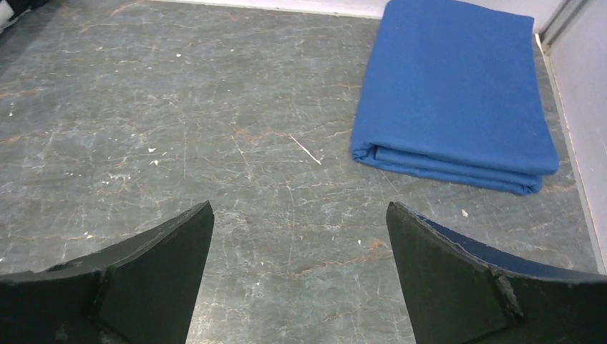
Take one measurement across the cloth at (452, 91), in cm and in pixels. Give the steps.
Real span ≈ 23.3 cm
Edges: (366, 74), (542, 110)
Span in pixels = √((542 - 366)² + (110 - 74)²) = 180 px
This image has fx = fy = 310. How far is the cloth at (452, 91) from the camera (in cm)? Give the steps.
Depth = focal length · real span / span in pixels = 310 · 23.3 / 180 = 40.1 cm
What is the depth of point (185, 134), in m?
0.47
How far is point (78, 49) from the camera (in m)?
0.58
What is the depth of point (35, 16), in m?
0.63
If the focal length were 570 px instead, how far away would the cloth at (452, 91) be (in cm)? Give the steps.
Depth = focal length · real span / span in pixels = 570 · 23.3 / 180 = 73.8 cm
